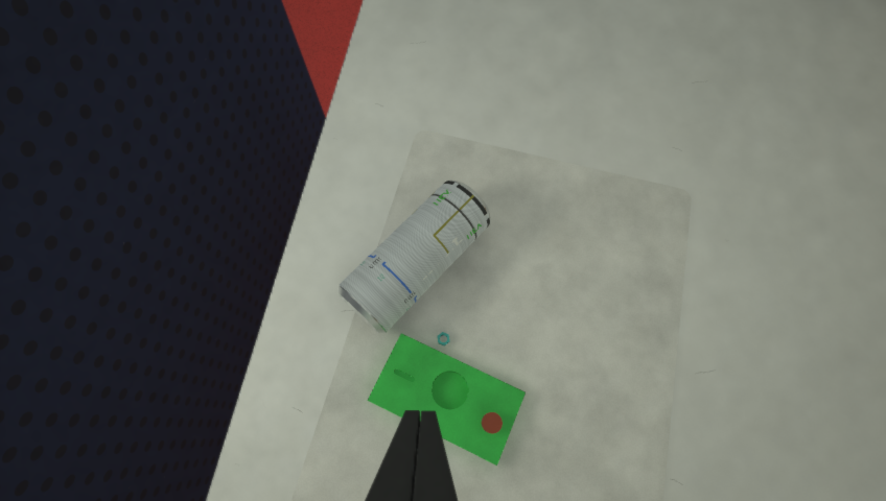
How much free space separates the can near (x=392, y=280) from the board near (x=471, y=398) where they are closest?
0.01 m.

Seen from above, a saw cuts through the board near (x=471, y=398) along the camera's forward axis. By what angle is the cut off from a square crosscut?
25 deg.

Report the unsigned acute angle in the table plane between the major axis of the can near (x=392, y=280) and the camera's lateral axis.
48 deg.

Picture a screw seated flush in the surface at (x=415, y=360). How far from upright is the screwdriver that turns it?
0 deg.

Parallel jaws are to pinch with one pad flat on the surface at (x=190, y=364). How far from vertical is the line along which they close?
90 deg.

